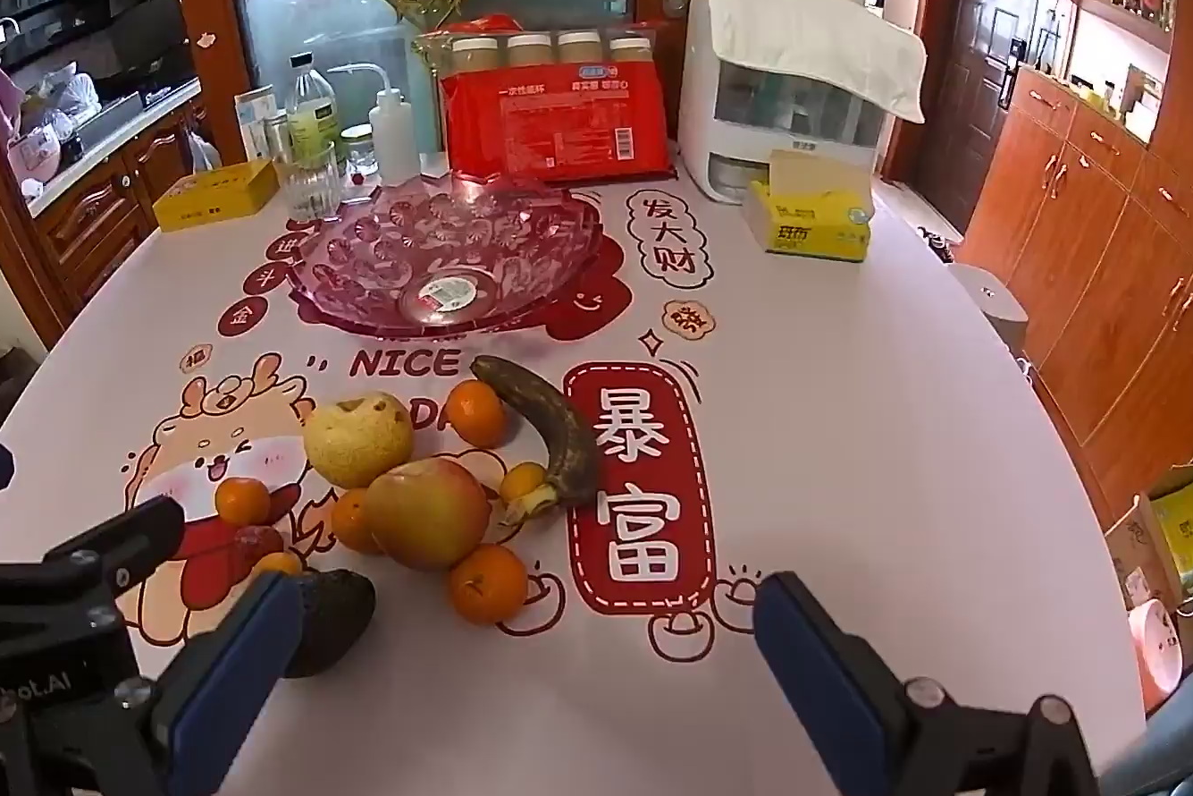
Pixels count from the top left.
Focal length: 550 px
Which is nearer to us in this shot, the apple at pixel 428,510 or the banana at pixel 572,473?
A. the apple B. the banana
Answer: A
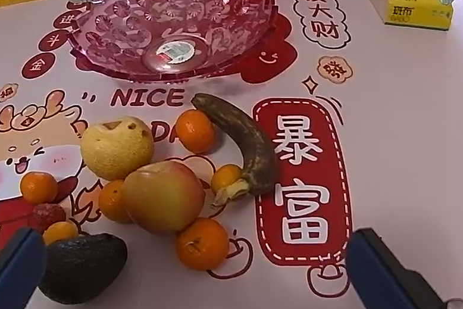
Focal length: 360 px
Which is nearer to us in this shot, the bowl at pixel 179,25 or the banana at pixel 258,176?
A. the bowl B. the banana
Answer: B
